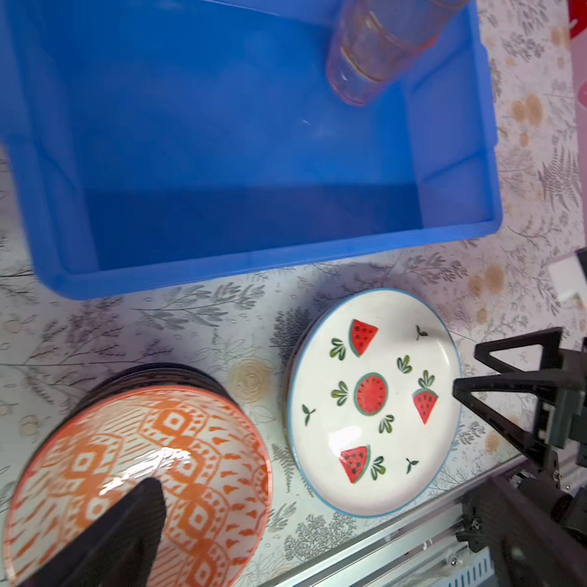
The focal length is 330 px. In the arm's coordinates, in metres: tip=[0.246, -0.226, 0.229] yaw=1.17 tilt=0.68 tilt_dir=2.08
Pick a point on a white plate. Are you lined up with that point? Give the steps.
White plate: at (340, 420)
Going straight down, the gripper lands at: (241, 415)
Offset right in the image: about 0.121 m
Offset up in the image: about -0.041 m
Image right, in the arm's axes = (cos(yaw), sin(yaw)) = (cos(1.17), sin(1.17)) = (0.390, 0.921)
Image up, in the arm's axes = (-sin(yaw), cos(yaw)) = (-0.921, 0.390)
Move = offset right * image right + offset up * image up = 0.121 * (0.390, 0.921) + (-0.041) * (-0.921, 0.390) = (0.085, 0.095) m
Goal = tip + move = (0.246, -0.226) + (0.085, 0.095) = (0.331, -0.131) m
Length of the move = sqrt(0.085^2 + 0.095^2) = 0.127 m
Lined up (within 0.02 m)? 0.127 >= 0.02, so no
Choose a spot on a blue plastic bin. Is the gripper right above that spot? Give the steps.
Blue plastic bin: at (196, 164)
Going straight down, the gripper lands at: (241, 415)
Offset right in the image: about -0.015 m
Offset up in the image: about 0.176 m
Image right, in the arm's axes = (cos(yaw), sin(yaw)) = (cos(1.17), sin(1.17)) = (0.390, 0.921)
Image up, in the arm's axes = (-sin(yaw), cos(yaw)) = (-0.921, 0.390)
Move = offset right * image right + offset up * image up = -0.015 * (0.390, 0.921) + 0.176 * (-0.921, 0.390) = (-0.168, 0.055) m
Goal = tip + move = (0.246, -0.226) + (-0.168, 0.055) = (0.078, -0.171) m
Length of the move = sqrt((-0.168)^2 + 0.055^2) = 0.177 m
Lined up (within 0.02 m)? 0.177 >= 0.02, so no
